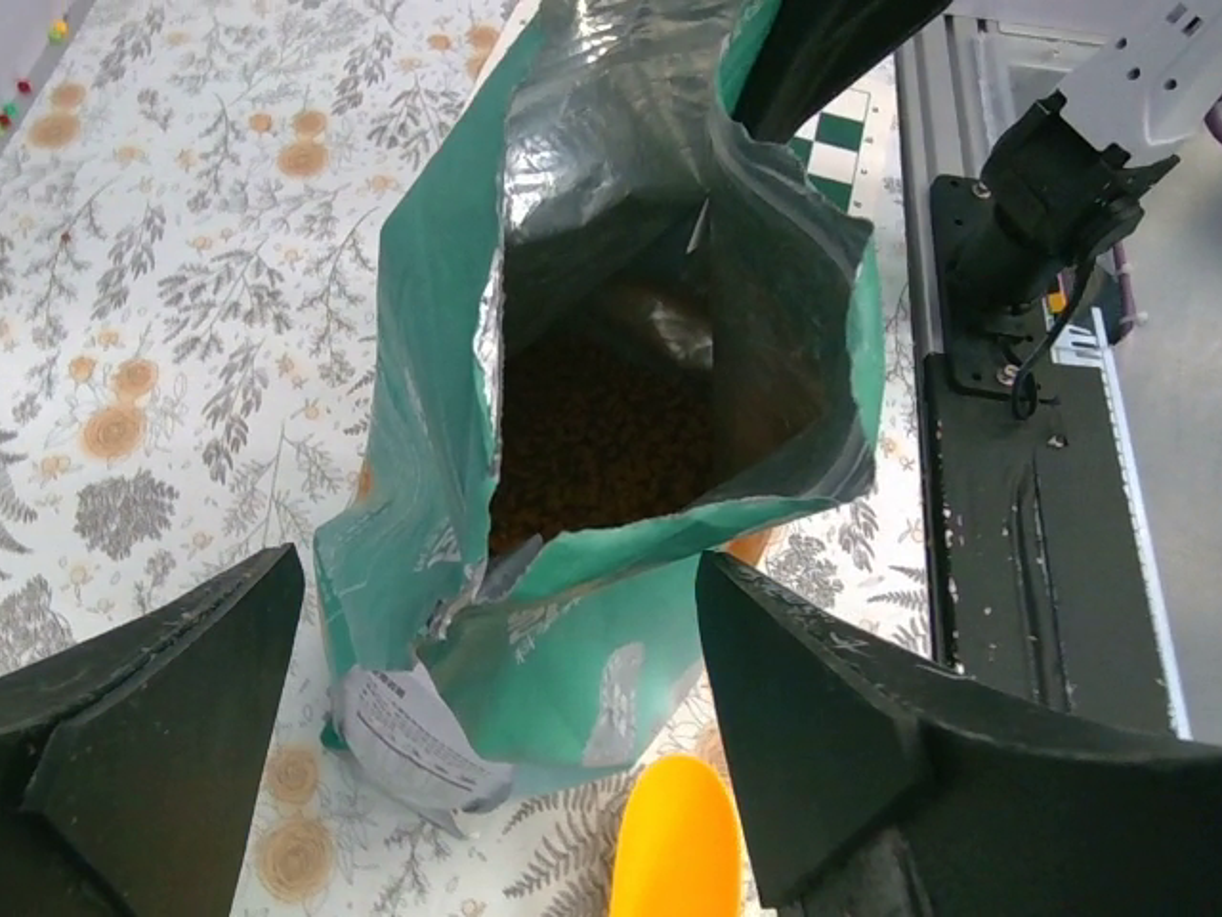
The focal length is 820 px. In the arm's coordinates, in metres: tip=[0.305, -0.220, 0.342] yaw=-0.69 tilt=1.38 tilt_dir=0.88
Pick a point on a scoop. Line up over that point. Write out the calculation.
Scoop: pixel (674, 879)
Going straight down, the gripper lands at: (501, 803)
Gap right in the picture ≈ 0.085 m
Gap up in the picture ≈ -0.037 m
Picture right, in the arm's axes = (cos(yaw), sin(yaw)) = (cos(-0.69), sin(-0.69)) = (0.771, -0.637)
Picture up, in the arm's axes = (-sin(yaw), cos(yaw)) = (0.637, 0.771)
Move = gap right * picture right + gap up * picture up = 0.085 * (0.771, -0.637) + (-0.037) * (0.637, 0.771) = (0.042, -0.083) m
New position = tip + move = (0.305, -0.220) + (0.042, -0.083) = (0.347, -0.303) m
Distance to move = sqrt(0.042^2 + (-0.083)^2) = 0.093 m
Lined up before moving (within 0.02 m)? 0.093 >= 0.02, so no
